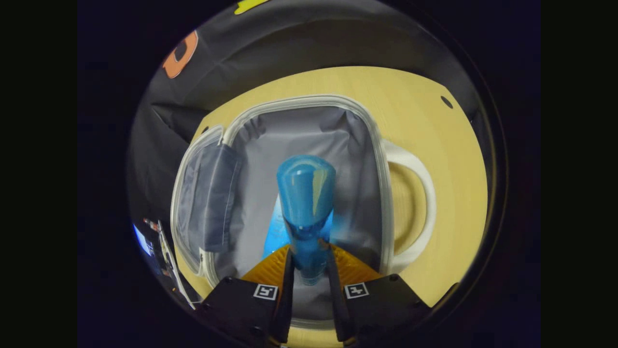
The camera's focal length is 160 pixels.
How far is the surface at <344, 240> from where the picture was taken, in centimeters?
approx. 16.8 cm
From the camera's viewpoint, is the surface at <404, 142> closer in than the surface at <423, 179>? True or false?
false
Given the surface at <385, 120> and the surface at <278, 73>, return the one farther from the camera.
the surface at <278, 73>
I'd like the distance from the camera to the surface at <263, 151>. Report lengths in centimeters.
approx. 24.3 cm
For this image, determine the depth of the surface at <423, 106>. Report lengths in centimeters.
approx. 24.3 cm
